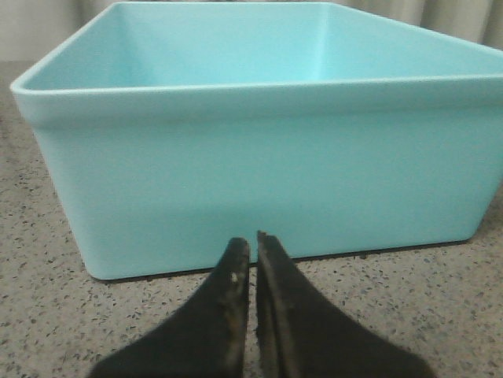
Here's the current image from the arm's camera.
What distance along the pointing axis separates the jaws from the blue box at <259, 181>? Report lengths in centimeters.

6.8 centimetres

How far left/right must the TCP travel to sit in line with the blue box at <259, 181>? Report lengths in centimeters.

0.5 centimetres to the right

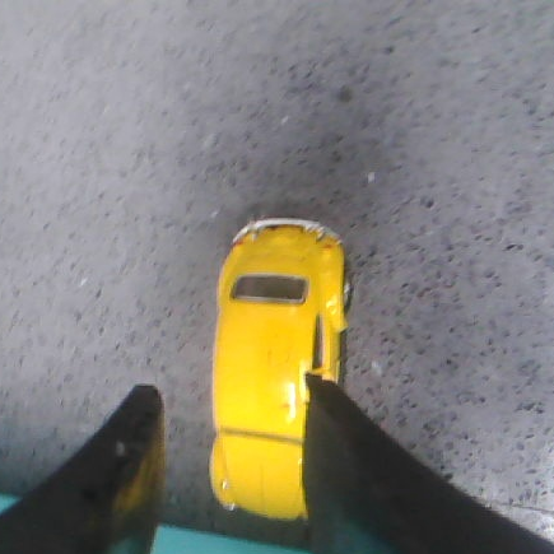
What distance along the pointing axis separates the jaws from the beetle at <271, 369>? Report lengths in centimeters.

8.3 centimetres

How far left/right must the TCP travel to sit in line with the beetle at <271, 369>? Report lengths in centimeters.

1.6 centimetres to the right

